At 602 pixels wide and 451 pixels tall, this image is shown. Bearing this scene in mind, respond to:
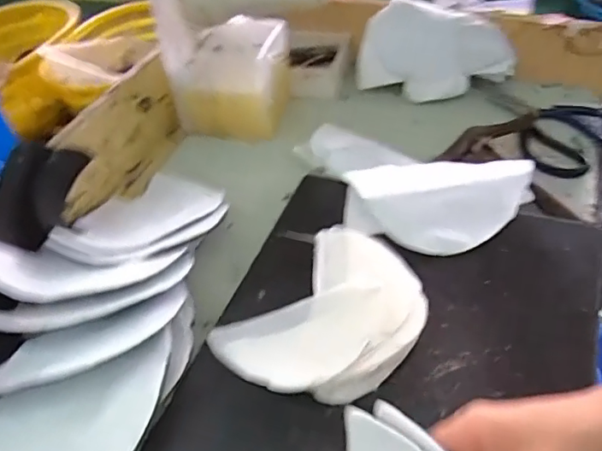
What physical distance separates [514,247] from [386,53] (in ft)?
1.051

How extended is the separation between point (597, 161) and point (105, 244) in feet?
1.728

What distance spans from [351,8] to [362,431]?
569mm

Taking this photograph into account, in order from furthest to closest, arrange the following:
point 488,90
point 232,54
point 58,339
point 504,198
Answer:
point 488,90 → point 232,54 → point 504,198 → point 58,339

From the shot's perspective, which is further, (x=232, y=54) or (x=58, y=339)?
(x=232, y=54)

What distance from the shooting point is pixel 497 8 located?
65.6 cm

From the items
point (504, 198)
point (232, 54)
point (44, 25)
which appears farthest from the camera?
point (44, 25)

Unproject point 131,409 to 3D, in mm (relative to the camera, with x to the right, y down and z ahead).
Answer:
(-123, 134, 406)

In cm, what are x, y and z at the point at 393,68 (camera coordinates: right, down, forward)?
(12.0, -20.3, 69.2)

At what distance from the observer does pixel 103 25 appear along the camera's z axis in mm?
1967

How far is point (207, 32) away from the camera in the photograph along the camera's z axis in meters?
0.642

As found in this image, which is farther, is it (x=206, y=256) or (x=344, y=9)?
(x=344, y=9)

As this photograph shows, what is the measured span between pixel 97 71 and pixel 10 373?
1.545m

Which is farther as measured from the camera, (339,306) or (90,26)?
(90,26)

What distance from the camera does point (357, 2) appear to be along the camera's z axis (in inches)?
28.60

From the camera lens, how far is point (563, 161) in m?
0.594

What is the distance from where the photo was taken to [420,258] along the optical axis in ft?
1.599

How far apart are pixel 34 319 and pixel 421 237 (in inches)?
13.05

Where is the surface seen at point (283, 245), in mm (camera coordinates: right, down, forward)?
(-16, 19, 511)

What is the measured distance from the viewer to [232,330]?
0.455 meters

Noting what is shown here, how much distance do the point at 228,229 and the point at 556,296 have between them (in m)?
0.327

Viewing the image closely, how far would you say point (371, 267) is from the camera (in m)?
0.465

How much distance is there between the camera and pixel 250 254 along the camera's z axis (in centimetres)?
56.4
